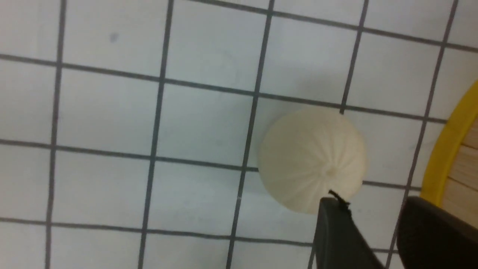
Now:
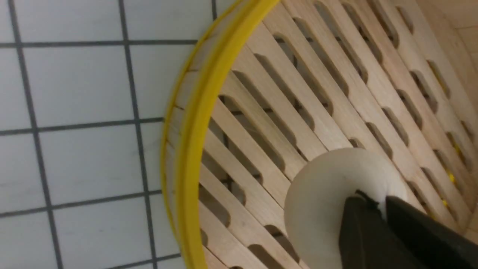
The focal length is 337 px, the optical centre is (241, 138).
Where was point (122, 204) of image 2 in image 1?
[386, 191]
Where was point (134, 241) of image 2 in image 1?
[383, 228]
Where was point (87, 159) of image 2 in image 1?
[374, 142]
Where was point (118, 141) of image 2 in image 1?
[404, 132]
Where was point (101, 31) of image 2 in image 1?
[426, 28]
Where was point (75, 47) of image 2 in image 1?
[401, 39]
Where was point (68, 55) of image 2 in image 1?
[393, 45]
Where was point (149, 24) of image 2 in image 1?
[467, 30]
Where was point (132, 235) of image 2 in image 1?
[383, 222]
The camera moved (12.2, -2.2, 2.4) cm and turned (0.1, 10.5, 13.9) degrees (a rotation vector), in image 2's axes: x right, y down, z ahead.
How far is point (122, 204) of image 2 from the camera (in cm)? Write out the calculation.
Match in image 1: (386, 191)
Lens distortion: small
Without the rotation = (386, 191) rotated by (-0.1, -10.5, -13.9) degrees = (326, 161)
Disparity in x = 326 − 122 = 204 px
Pixels from centre = 326 − 241 = 85 px
Depth = (focal length × move right − pixels from centre × move ahead) ÷ disparity = (337 × 12.2 − 85 × 2.4) ÷ 204 = (4111.4 − 204) ÷ 204 = 3907.4 ÷ 204 = 19.2 cm
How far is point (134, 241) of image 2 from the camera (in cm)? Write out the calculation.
Match in image 1: (383, 228)
Lens distortion: small
Without the rotation = (383, 228) rotated by (-0.1, -10.5, -13.9) degrees = (331, 196)
Disparity in x = 331 − 134 = 197 px
Pixels from centre = 331 − 241 = 90 px
Depth = (focal length × move right − pixels from centre × move ahead) ÷ disparity = (337 × 12.2 − 90 × 2.4) ÷ 197 = (4111.4 − 216) ÷ 197 = 3895.4 ÷ 197 = 19.8 cm
